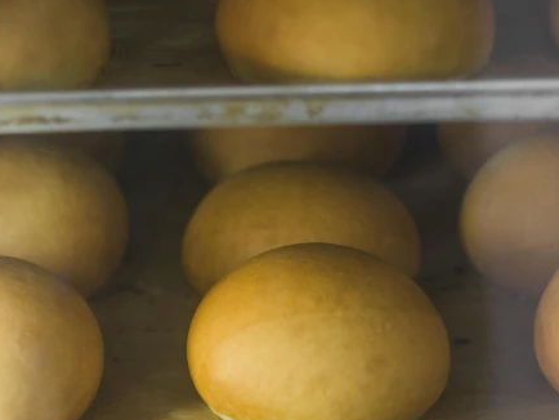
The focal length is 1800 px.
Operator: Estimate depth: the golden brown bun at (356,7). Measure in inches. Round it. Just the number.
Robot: 27
